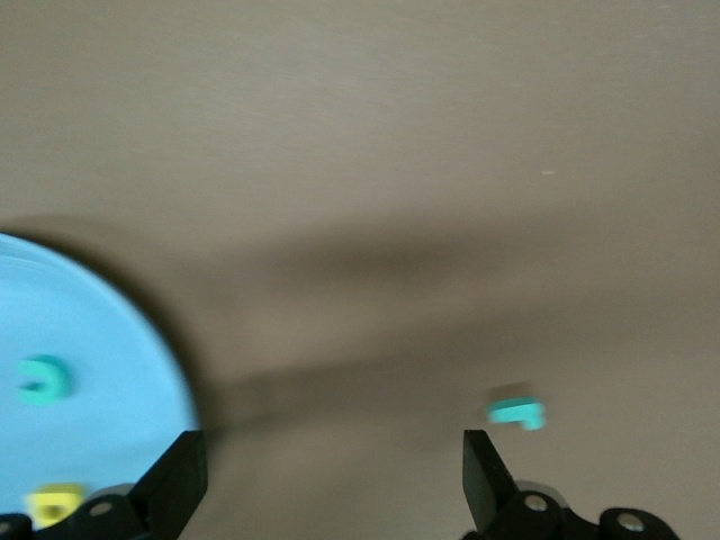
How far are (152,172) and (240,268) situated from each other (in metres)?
0.060

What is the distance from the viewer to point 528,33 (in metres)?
0.195

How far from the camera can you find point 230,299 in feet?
0.714

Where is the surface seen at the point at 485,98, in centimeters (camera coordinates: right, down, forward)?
(5.6, -8.2, 20.0)

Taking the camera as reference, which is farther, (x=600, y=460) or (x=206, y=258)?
(x=600, y=460)

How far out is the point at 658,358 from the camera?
0.231 meters

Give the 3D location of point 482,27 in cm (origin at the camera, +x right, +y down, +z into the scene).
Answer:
(5.3, -11.1, 19.4)

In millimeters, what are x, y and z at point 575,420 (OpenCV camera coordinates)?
(116, 80, 238)

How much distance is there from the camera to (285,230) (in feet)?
0.693

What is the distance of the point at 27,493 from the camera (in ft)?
0.763

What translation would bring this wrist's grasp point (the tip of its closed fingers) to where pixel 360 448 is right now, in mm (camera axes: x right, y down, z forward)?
(9, 33, 74)

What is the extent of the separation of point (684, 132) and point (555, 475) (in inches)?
7.53

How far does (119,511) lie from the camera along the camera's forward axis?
0.102 meters

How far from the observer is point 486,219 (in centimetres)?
21.3

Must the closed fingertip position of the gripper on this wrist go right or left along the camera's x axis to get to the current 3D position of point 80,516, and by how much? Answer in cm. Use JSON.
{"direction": "left", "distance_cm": 5.5}

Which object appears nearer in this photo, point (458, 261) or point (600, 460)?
point (458, 261)

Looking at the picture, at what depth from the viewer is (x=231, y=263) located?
0.701 ft

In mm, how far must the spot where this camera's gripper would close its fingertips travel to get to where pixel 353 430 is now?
75

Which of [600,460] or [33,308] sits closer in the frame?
[33,308]

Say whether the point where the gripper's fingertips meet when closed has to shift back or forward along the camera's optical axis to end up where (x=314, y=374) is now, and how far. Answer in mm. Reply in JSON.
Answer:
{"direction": "forward", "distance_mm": 64}

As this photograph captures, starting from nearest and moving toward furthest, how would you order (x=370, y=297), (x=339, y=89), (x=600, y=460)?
(x=339, y=89)
(x=370, y=297)
(x=600, y=460)

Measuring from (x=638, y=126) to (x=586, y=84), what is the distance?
0.033m

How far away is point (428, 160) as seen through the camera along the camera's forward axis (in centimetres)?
20.6

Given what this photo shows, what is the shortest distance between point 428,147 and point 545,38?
0.071 m

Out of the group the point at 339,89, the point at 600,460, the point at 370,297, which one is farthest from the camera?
the point at 600,460

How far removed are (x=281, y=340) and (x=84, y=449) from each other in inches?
4.73

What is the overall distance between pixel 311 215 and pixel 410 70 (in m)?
0.080
